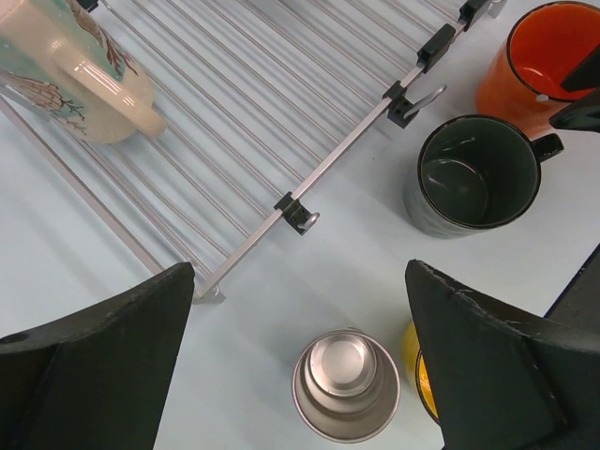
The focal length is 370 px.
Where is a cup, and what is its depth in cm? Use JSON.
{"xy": [61, 61], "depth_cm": 25.2}
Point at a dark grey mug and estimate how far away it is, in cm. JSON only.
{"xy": [475, 178], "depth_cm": 34.8}
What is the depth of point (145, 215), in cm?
37.7
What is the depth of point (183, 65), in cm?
40.5
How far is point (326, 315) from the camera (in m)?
0.348
